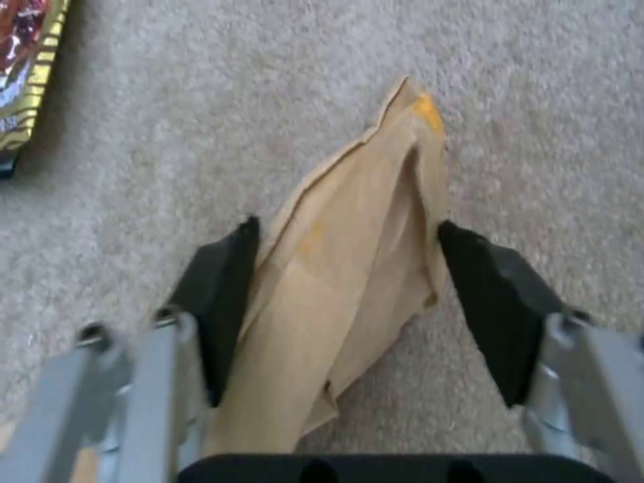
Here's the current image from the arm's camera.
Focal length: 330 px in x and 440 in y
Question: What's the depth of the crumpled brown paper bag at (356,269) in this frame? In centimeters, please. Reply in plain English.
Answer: Relative to the camera, the crumpled brown paper bag at (356,269) sits at a depth of 11.1 centimetres.

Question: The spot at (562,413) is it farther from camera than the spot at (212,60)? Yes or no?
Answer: no

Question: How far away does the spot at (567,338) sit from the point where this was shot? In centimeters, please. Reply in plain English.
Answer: The spot at (567,338) lies at roughly 7.5 centimetres from the camera.

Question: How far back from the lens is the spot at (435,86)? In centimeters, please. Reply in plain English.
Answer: The spot at (435,86) appears at a camera distance of 17.6 centimetres.

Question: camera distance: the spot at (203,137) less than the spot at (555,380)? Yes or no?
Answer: no

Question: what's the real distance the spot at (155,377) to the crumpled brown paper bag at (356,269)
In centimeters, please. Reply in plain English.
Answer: The 3D distance between the spot at (155,377) and the crumpled brown paper bag at (356,269) comes to 6.6 centimetres.

